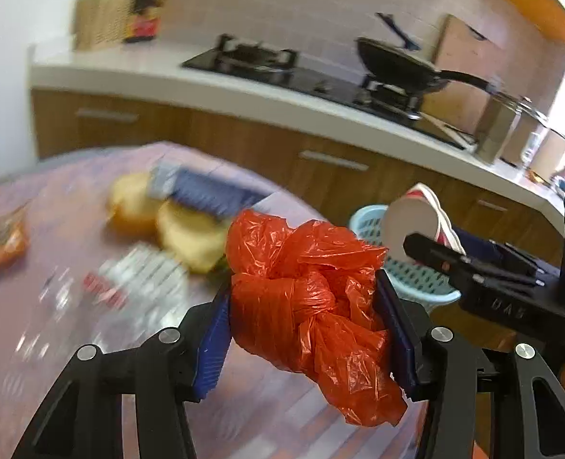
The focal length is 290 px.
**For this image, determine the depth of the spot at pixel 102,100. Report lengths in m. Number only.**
0.455

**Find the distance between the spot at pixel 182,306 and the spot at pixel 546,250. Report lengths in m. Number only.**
1.018

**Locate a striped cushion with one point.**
No striped cushion in view

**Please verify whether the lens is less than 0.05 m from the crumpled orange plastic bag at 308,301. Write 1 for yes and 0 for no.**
0

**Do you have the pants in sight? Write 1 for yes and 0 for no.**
0

